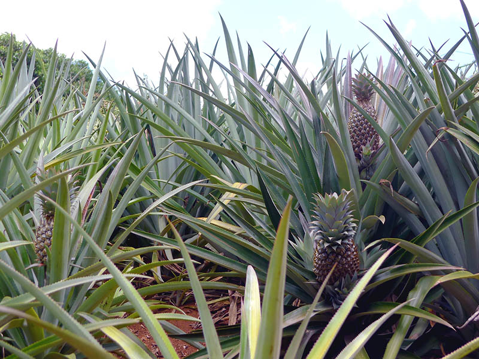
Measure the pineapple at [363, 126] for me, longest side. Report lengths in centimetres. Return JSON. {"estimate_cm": 30.4}
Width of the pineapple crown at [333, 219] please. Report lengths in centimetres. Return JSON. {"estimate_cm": 12.2}
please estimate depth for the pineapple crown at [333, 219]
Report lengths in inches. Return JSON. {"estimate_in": 45.0}
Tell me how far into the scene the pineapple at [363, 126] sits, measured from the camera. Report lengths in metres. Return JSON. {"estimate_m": 1.477}
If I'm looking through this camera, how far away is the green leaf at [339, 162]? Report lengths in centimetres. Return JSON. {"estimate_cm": 130.1}
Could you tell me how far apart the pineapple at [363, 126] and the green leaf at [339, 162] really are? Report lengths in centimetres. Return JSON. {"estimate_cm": 22.8}
